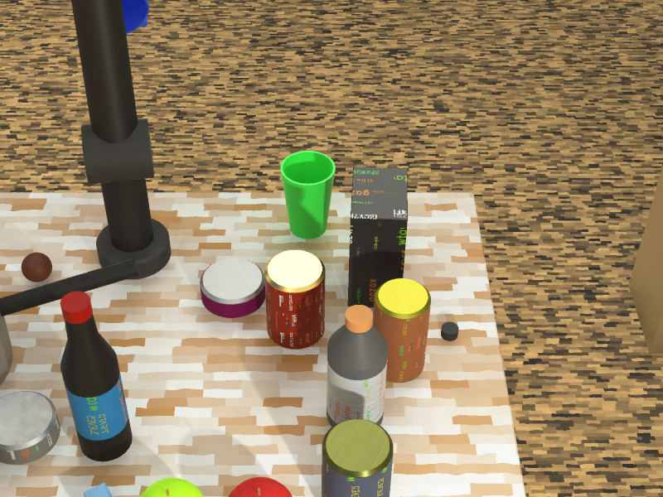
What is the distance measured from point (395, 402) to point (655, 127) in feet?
7.052

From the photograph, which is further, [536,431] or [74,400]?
[536,431]

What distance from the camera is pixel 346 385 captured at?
3.829ft

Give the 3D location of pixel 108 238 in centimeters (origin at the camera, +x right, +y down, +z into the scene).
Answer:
(-30.1, -1.4, 142.2)

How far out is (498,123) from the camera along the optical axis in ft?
10.335

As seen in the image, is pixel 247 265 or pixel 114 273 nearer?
pixel 114 273

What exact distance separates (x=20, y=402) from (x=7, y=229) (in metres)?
0.351

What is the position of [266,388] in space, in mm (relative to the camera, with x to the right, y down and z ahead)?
(-79, 171, 1278)

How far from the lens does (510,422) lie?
4.083 ft

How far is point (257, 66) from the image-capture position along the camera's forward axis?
336.2cm

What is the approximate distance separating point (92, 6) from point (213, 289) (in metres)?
0.383

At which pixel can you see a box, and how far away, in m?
[376,230], 1.286 m

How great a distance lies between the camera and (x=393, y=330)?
1.221 meters

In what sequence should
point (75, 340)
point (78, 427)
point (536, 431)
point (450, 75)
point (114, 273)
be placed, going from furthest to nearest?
point (450, 75) → point (536, 431) → point (114, 273) → point (78, 427) → point (75, 340)

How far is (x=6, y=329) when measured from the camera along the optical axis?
128.1cm

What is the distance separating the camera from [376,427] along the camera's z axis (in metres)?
1.101

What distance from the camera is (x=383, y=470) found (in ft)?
3.511

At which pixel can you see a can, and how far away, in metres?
[356,460], 1.071 metres

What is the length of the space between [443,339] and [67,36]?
98.85 inches
